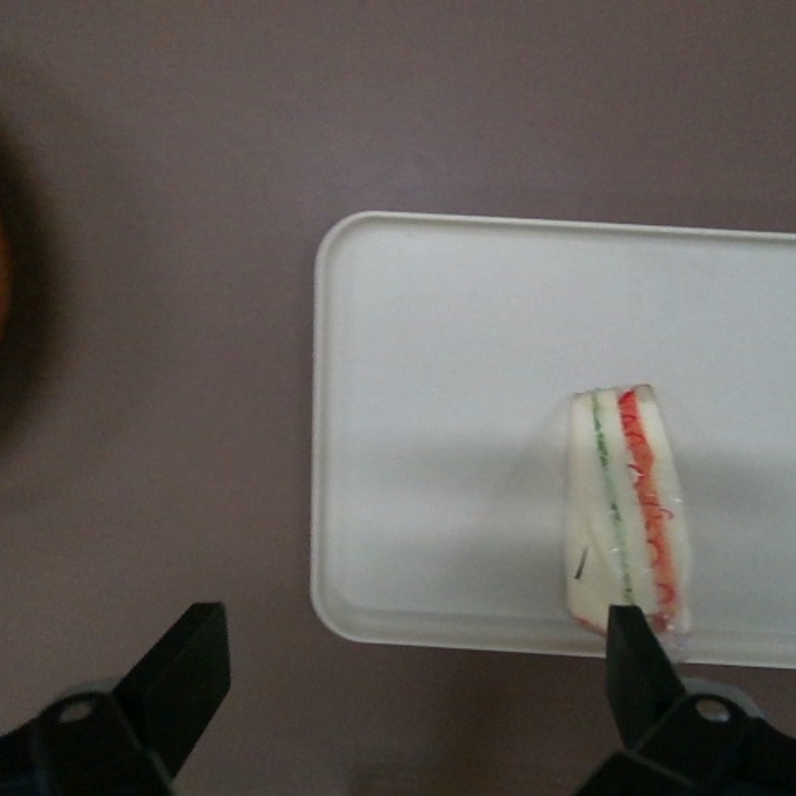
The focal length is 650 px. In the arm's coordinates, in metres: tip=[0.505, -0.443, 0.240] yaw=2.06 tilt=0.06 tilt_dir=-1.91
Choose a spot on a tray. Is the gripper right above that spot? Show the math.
Tray: at (435, 415)
Spot straight below the gripper: (463, 443)
Gap right in the picture ~ -0.017 m
Gap up in the picture ~ 0.017 m
Picture right, in the arm's axes = (cos(yaw), sin(yaw)) = (cos(2.06), sin(2.06)) = (-0.470, 0.883)
Picture up, in the arm's axes = (-sin(yaw), cos(yaw)) = (-0.883, -0.470)
Move = gap right * picture right + gap up * picture up = -0.017 * (-0.470, 0.883) + 0.017 * (-0.883, -0.470) = (-0.007, -0.023) m
Target = tip + move = (0.505, -0.443) + (-0.007, -0.023) = (0.498, -0.466) m
Length of the move = sqrt((-0.007)**2 + (-0.023)**2) = 0.024 m
Lined up (within 0.02 m)? 0.024 >= 0.02, so no
